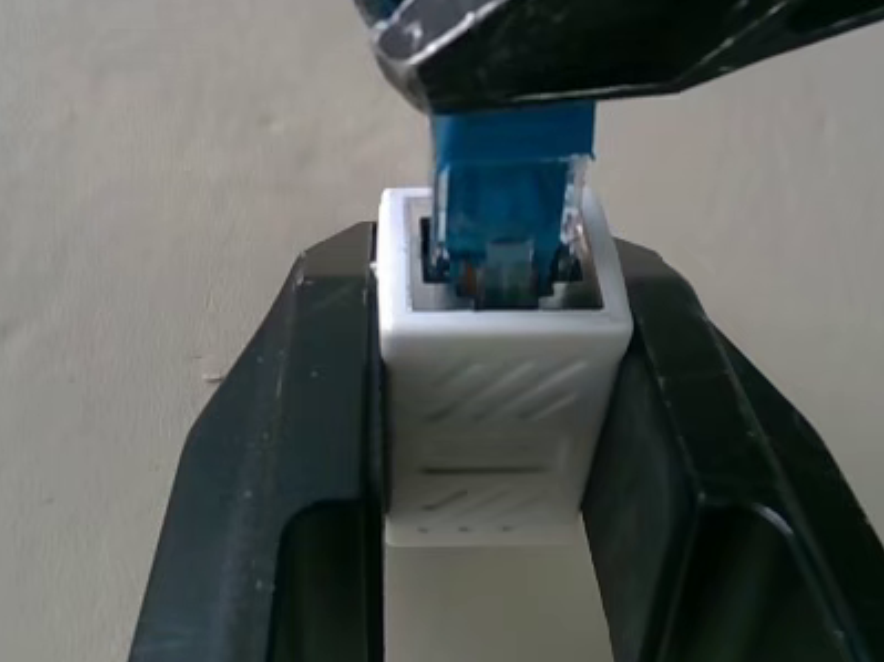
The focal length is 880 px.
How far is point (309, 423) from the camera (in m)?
0.062
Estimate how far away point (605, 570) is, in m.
0.074
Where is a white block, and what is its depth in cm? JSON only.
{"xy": [497, 392], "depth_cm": 7.3}
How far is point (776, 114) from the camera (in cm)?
12.4
